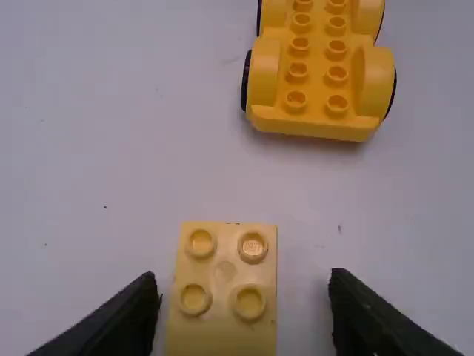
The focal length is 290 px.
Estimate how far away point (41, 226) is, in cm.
11.9
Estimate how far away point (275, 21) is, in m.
0.134
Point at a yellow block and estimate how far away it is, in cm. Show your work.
Location: (223, 308)
Edge pixels: (172, 288), (275, 290)
Size in the image = √((275 − 172)² + (290 − 288)²) = 103 px
True size ≈ 3.2 cm
Depth = focal length × true size ÷ size in the image = 290 × 3.2 ÷ 103 = 9.0 cm
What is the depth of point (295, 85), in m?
0.120
